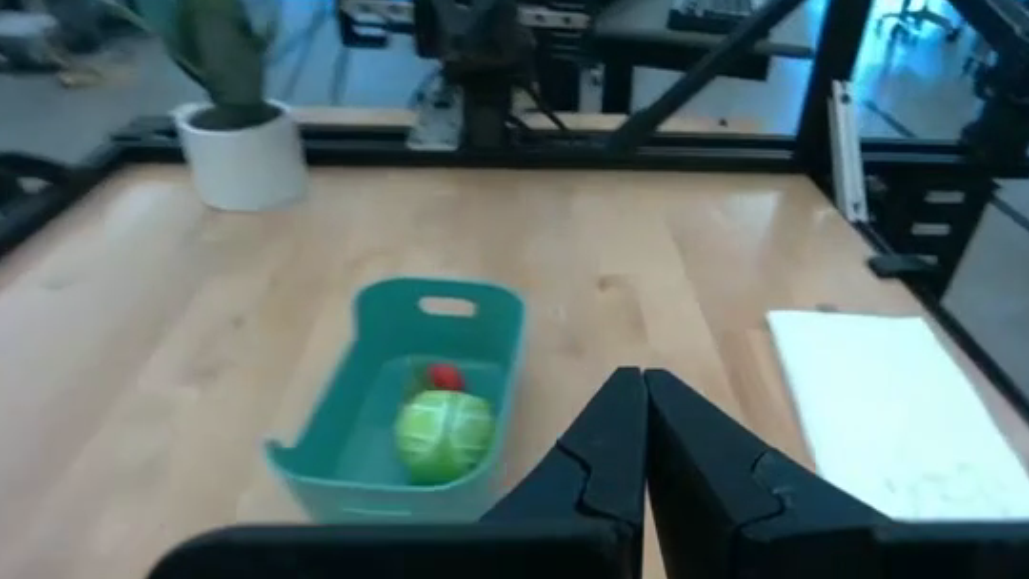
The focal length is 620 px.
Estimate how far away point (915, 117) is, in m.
2.944
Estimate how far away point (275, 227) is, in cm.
53.5
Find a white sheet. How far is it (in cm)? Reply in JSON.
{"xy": [911, 450], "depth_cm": 35.4}
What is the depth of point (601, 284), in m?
0.491
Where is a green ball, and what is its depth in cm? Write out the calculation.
Position in the image: (444, 421)
Opposite edges: (397, 438), (492, 438)
Apparent size = 492 - 397 = 95 px
Actual size ≈ 4.7 cm
Depth = focal length * actual size / apparent size = 620 * 4.7 / 95 = 30.7 cm
